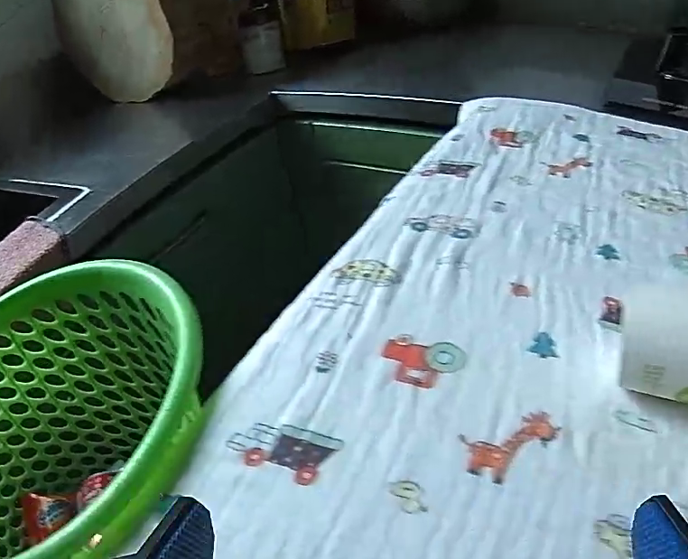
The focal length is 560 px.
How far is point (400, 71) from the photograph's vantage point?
74.9 centimetres

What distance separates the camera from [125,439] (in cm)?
49.4

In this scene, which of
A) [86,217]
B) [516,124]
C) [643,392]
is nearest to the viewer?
[643,392]

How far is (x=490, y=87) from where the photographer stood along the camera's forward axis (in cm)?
65.9

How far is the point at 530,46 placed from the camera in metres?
0.794

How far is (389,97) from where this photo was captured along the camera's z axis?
0.672 meters

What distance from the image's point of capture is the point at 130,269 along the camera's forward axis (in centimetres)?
39.4

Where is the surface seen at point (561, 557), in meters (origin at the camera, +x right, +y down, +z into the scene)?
(0.086, 0.111, 0.191)

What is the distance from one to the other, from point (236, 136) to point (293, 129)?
9.5 centimetres

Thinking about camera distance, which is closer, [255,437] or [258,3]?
[255,437]

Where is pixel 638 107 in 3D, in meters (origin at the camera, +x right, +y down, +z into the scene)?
(0.329, -0.208, 0.554)

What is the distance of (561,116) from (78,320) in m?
0.490

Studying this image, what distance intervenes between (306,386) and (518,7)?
3.185 ft

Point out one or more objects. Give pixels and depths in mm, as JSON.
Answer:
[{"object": "patterned tablecloth", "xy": [466, 549], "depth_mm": 203}]

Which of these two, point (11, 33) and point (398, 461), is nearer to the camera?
point (398, 461)

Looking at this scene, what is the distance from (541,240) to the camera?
35.9 cm

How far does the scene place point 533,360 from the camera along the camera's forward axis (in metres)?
0.277

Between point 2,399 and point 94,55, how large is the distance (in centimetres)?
68.8
